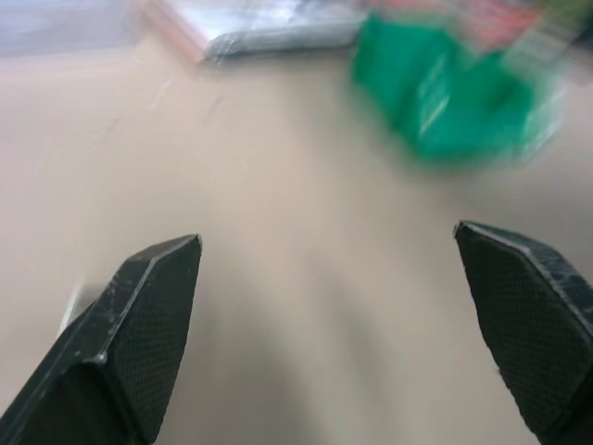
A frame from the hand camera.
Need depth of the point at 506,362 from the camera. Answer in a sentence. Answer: Measured from the camera, the point at 506,362 is 7.7 cm away.
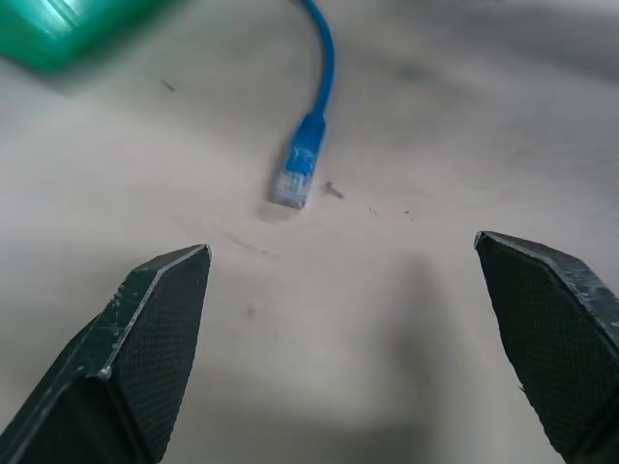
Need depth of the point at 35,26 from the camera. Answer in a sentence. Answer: Measured from the camera, the point at 35,26 is 13.0 cm away.
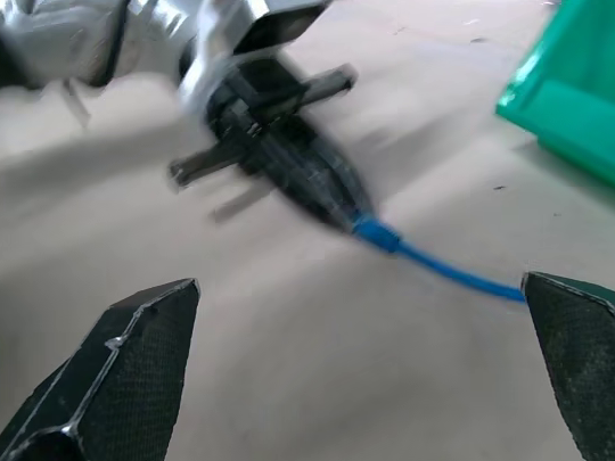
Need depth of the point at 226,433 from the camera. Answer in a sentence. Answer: Measured from the camera, the point at 226,433 is 14.1 cm away.
